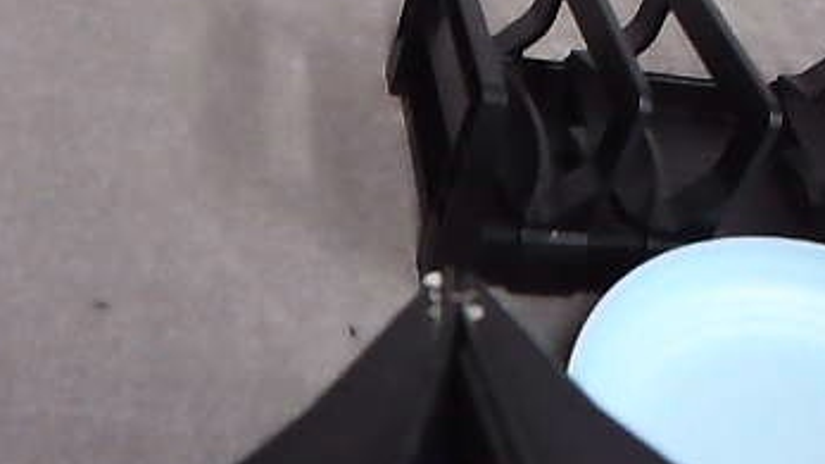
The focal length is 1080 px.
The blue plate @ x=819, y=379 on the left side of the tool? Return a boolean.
false

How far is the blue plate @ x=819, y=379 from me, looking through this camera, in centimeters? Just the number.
35.9

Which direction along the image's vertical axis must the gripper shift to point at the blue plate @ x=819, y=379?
down

